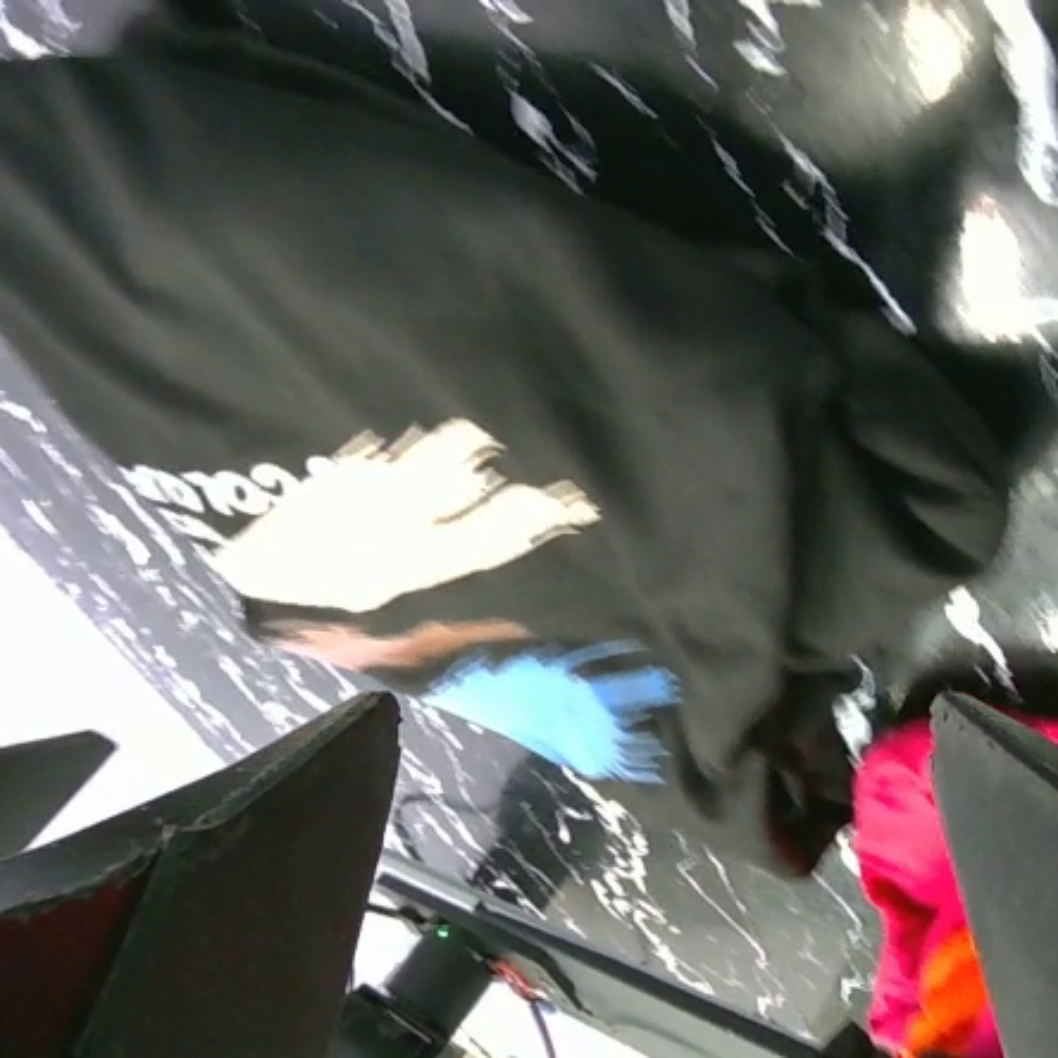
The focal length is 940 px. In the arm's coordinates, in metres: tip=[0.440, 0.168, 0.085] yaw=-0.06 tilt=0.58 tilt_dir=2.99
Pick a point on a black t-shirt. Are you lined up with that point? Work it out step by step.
Black t-shirt: at (434, 394)
Going straight down, the gripper lands at: (750, 589)
Gap right in the image ≈ -0.073 m
Gap up in the image ≈ 0.013 m
Image right, in the arm's axes = (cos(yaw), sin(yaw)) = (cos(-0.06), sin(-0.06)) = (0.998, -0.060)
Image up, in the arm's axes = (-sin(yaw), cos(yaw)) = (0.060, 0.998)
Move = gap right × image right + gap up × image up = -0.073 × (0.998, -0.060) + 0.013 × (0.060, 0.998) = (-0.072, 0.017) m
Goal = tip + move = (0.440, 0.168) + (-0.072, 0.017) = (0.368, 0.185) m
Distance to move = √((-0.072)² + 0.017²) = 0.074 m
Lined up (within 0.02 m)? 0.074 ≥ 0.02, so no
